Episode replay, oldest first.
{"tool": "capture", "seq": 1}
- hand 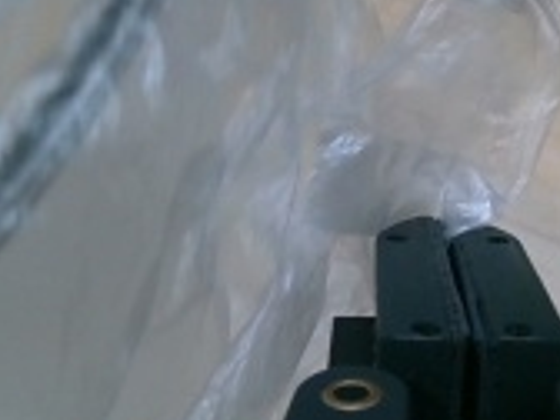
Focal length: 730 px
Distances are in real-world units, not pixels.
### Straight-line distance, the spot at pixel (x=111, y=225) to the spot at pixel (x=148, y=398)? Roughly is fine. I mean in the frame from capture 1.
about 2 in

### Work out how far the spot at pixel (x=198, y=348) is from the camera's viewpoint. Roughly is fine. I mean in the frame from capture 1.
about 8 in

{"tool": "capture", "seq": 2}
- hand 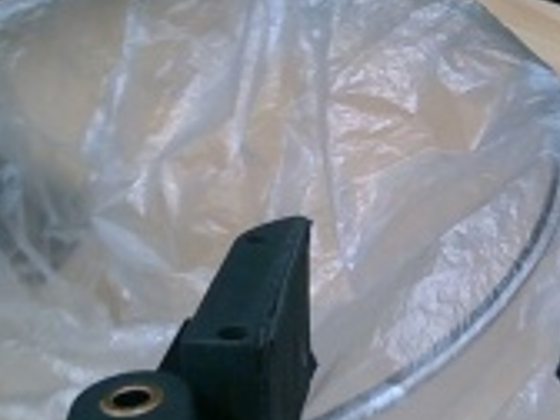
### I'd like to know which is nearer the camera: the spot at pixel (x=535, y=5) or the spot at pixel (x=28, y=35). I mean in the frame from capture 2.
the spot at pixel (x=28, y=35)

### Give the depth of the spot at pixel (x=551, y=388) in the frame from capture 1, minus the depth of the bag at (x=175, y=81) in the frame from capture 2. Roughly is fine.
-6 in

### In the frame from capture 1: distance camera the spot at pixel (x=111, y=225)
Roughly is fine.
about 8 in

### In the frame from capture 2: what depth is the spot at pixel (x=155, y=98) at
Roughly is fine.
about 8 in

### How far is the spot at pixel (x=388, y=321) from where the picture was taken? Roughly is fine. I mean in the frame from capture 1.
about 3 in

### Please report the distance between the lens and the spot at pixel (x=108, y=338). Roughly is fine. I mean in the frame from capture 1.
about 8 in

